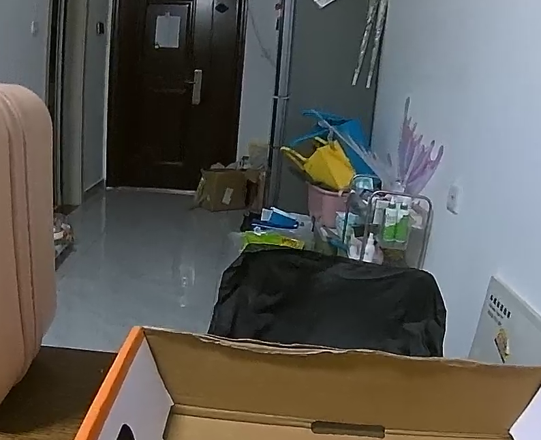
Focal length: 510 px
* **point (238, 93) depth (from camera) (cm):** 446.2
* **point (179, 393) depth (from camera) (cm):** 34.9
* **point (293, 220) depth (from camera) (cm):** 274.6
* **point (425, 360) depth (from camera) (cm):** 34.5
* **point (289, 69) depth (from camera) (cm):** 273.8
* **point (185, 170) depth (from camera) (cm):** 461.1
